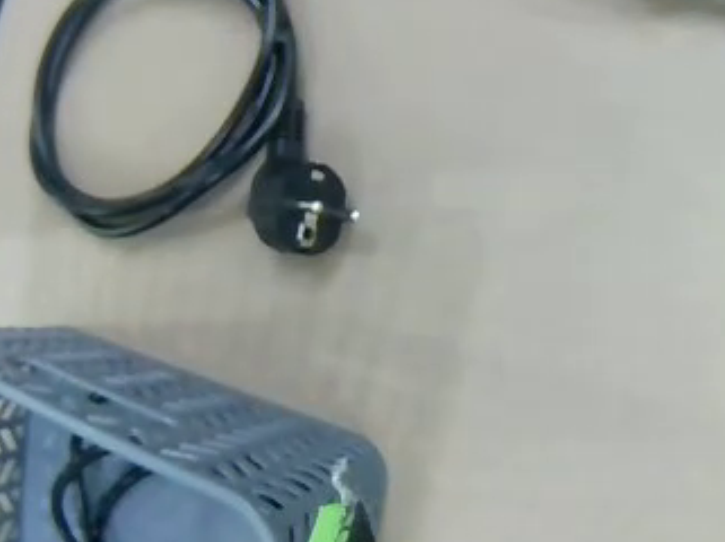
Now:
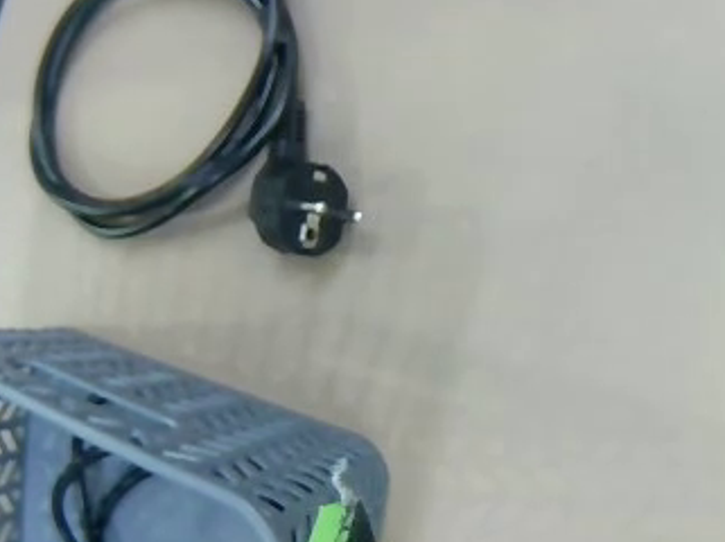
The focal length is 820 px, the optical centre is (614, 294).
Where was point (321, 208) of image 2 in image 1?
[318, 207]
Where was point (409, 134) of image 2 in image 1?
[408, 133]
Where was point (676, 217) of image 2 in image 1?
[674, 216]
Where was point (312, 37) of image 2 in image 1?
[311, 37]
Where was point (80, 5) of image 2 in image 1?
[80, 4]
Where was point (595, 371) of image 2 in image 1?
[593, 370]
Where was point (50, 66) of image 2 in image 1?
[50, 66]
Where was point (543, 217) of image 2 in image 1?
[541, 216]
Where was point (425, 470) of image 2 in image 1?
[424, 469]
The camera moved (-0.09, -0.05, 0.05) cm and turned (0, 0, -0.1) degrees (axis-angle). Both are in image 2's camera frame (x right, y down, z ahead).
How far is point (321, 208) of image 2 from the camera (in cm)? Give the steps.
Match in image 1: (318, 207)
Lens distortion: too large to triangulate
Estimated depth ≈ 30.5 cm
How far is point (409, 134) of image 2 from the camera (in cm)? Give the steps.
Match in image 1: (408, 133)
Lens distortion: small
Without the rotation = (408, 133) rotated by (0, 0, 0.1) degrees = (408, 133)
Parallax in x = 408 − 409 = -1 px, too small to triangulate
Estimated depth ≈ 33.1 cm
